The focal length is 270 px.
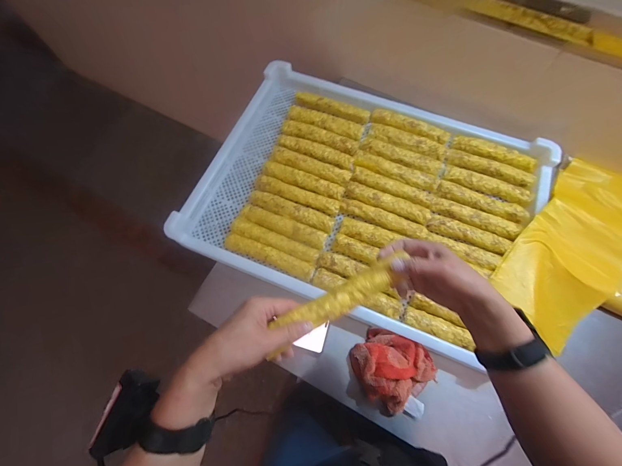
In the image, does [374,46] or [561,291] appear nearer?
[561,291]

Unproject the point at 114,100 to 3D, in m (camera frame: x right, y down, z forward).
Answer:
(-1.335, -0.900, 1.847)

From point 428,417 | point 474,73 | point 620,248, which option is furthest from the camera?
point 474,73

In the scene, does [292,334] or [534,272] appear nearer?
[292,334]

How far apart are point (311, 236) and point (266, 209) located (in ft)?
0.436

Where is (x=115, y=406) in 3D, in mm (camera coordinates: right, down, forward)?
(-188, 166, 261)

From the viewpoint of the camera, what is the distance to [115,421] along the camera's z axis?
254 mm

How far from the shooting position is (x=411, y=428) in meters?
0.543

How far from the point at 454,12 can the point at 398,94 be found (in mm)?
224

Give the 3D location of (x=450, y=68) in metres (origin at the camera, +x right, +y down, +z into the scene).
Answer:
(0.375, -0.442, 0.732)

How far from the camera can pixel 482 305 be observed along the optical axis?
0.317 m

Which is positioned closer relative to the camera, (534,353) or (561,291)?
(534,353)

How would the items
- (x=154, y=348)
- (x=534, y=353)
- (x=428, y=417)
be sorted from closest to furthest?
(x=534, y=353), (x=428, y=417), (x=154, y=348)

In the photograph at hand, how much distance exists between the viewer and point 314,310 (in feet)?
1.062

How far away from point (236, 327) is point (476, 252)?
56.5 cm

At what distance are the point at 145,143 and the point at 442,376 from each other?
2.035 metres

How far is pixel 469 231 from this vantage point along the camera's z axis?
629 millimetres

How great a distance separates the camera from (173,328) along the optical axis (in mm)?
1486

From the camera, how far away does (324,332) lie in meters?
0.579

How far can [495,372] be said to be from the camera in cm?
31.6

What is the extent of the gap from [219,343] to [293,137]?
57.8cm

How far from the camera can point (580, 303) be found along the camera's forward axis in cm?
59.7

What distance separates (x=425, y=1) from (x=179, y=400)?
0.873 m
